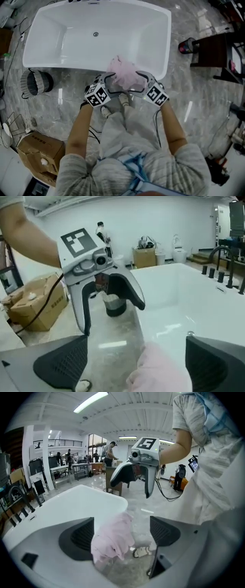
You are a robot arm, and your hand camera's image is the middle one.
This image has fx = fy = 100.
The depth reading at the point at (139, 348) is 36.3 inches.
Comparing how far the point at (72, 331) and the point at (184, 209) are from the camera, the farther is the point at (184, 209).
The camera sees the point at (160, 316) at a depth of 43.3 inches.
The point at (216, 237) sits 123.4 inches from the camera.
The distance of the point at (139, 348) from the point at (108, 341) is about 13.3 inches.
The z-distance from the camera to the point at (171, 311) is 44.1 inches.
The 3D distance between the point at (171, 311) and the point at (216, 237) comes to 197.4 inches.
